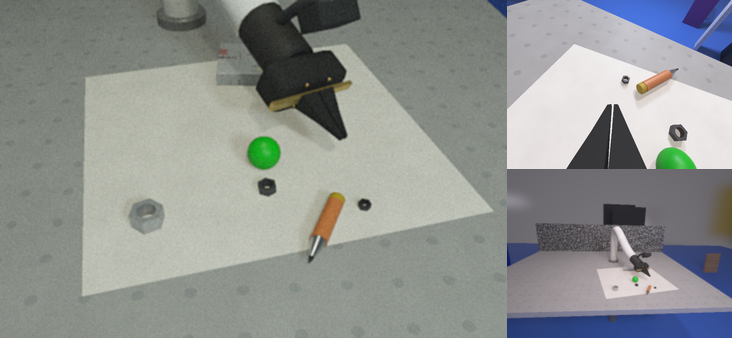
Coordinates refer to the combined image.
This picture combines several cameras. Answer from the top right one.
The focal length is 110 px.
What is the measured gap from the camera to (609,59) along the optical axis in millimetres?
212

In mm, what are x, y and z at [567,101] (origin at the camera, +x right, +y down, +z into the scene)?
(-77, 24, 162)

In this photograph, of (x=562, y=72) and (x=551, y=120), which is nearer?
(x=551, y=120)

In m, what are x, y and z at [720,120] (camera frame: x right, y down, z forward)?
(0.159, 0.057, 0.169)

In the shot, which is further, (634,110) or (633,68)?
(633,68)

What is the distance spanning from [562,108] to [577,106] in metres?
0.020

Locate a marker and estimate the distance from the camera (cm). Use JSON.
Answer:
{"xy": [655, 81], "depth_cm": 17.4}

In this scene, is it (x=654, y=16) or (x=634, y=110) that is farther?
(x=654, y=16)

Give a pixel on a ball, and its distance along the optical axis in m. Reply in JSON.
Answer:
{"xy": [675, 165], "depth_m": 0.103}

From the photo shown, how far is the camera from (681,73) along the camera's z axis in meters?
0.212

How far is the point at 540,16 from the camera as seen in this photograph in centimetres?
26.3

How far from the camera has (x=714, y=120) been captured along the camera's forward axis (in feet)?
0.553

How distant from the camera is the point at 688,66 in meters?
0.224

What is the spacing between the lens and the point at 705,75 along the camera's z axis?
0.216 m

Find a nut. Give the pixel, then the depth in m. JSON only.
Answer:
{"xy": [626, 78], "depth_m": 0.190}

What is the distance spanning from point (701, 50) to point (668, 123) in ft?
5.046

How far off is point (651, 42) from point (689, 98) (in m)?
0.150

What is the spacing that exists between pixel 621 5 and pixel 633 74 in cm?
197.2

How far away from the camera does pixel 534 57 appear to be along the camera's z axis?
19.7 cm

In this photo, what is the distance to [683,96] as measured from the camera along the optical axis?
0.185 m
